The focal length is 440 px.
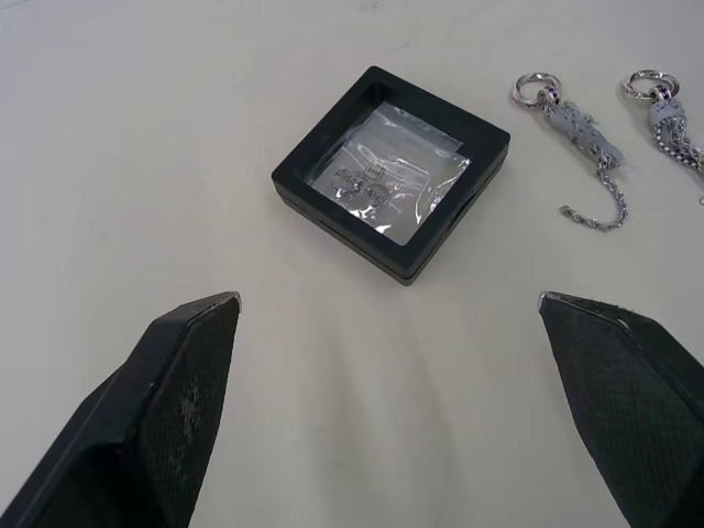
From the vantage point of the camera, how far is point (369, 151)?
0.19 meters

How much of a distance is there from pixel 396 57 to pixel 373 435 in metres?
0.18

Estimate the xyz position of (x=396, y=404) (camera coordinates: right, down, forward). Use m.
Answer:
(0.016, 0.050, 0.155)

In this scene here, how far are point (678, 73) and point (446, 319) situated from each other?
0.15m

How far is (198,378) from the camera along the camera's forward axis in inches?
2.92

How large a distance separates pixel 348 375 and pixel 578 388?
0.297ft

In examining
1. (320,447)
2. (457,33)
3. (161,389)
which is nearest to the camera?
(161,389)

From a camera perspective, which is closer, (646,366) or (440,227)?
(646,366)

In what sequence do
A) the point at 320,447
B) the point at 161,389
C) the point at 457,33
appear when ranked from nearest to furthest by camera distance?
the point at 161,389 → the point at 320,447 → the point at 457,33

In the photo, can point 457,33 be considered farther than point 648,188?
Yes

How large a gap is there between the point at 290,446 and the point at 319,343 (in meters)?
0.04

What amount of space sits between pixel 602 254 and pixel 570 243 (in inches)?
0.47

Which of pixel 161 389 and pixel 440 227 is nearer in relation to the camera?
pixel 161 389

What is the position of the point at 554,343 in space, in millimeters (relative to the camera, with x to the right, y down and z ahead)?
(44, 18, 94)

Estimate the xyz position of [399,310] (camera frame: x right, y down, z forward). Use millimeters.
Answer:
(18, 18, 167)

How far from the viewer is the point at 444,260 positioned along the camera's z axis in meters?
0.17

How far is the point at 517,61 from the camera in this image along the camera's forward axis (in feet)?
0.67

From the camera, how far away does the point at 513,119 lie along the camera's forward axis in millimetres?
192

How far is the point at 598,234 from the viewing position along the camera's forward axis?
0.17m

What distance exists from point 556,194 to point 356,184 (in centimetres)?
8.1

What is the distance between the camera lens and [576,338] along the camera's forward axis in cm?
8.4

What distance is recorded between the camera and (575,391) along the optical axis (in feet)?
0.28

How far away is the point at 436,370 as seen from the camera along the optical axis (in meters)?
0.16
